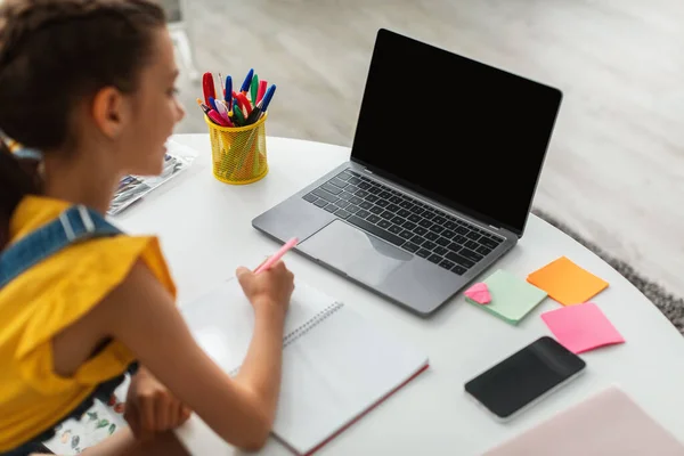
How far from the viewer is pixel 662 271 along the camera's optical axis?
207 centimetres

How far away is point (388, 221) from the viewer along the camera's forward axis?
121cm

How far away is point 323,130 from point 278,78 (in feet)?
1.36

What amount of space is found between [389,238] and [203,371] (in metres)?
0.43

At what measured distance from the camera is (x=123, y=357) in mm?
857

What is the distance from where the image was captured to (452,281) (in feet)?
3.57

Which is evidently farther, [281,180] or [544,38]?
[544,38]

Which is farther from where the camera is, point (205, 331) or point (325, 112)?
point (325, 112)

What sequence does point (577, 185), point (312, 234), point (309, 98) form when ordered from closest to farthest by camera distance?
point (312, 234) < point (577, 185) < point (309, 98)

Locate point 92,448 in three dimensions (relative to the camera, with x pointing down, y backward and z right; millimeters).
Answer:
(282, -988, -318)

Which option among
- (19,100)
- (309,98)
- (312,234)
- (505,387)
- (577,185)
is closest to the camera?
(19,100)

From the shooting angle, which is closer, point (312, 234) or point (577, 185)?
point (312, 234)

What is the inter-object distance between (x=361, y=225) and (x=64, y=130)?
0.53 metres

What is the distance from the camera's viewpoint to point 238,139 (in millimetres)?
1259

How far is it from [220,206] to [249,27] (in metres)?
2.22

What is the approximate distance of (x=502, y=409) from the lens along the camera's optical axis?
896mm

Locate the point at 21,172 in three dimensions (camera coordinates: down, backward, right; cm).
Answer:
(-6, -86, -36)

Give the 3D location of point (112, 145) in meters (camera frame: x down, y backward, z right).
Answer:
(-0.09, -0.83, -0.25)

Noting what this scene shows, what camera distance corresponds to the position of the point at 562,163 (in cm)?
246

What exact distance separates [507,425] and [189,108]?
2128 millimetres

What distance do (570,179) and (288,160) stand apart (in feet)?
4.31

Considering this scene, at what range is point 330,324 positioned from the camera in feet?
3.34

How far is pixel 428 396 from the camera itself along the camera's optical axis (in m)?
0.93
